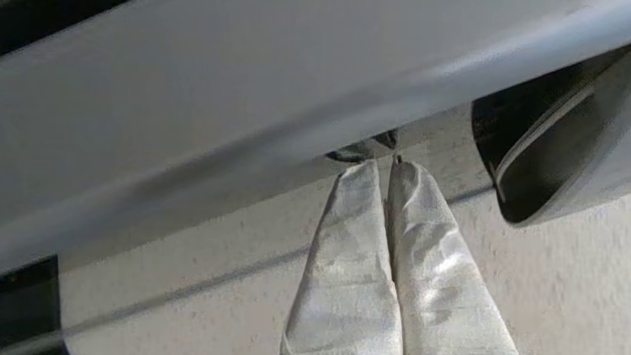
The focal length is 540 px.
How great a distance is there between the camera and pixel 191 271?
0.374 meters

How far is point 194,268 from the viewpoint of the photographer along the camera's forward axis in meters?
0.374

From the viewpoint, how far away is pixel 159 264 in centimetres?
38.0

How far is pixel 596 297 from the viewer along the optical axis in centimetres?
32.2

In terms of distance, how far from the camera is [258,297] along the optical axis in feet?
1.194

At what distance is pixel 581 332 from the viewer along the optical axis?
0.321 metres

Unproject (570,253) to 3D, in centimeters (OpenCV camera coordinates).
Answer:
(15.8, 4.7, 32.9)

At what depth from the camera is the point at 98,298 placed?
386 millimetres

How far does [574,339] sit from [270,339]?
192 millimetres

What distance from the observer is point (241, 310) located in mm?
365

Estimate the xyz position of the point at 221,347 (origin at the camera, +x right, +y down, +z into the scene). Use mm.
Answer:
(-64, 116, 364)

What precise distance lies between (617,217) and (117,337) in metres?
0.341

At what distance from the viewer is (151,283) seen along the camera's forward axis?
14.94 inches

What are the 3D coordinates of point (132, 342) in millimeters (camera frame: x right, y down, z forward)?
(-128, 116, 376)
